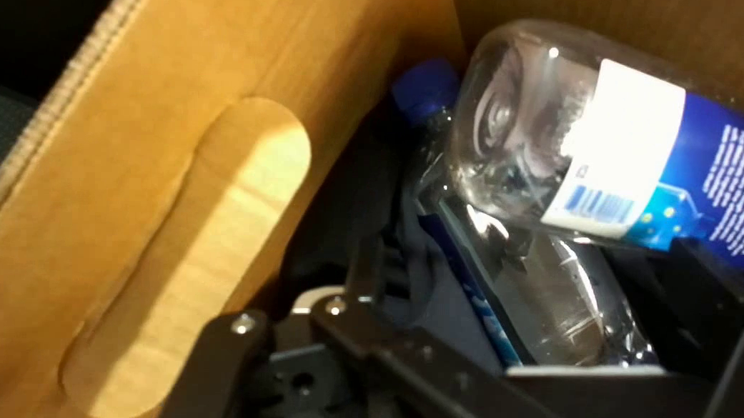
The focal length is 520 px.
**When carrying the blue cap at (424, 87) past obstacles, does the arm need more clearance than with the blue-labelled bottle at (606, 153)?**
no

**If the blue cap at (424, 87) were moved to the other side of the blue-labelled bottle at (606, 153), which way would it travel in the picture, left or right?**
right

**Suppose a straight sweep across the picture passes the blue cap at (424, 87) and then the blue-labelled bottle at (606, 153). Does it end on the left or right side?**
right

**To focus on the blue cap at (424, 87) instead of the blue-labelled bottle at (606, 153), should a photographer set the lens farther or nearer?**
farther

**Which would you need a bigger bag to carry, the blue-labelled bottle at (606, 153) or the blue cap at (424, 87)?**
the blue-labelled bottle

